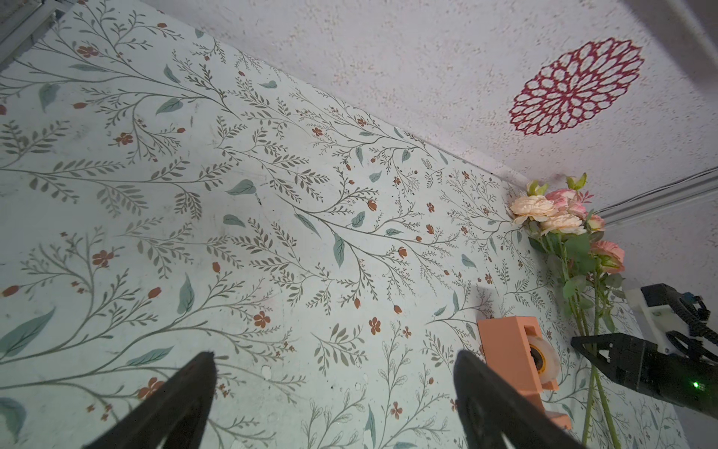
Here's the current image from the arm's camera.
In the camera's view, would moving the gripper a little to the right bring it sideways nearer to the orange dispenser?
Yes
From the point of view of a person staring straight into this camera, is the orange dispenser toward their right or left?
Left
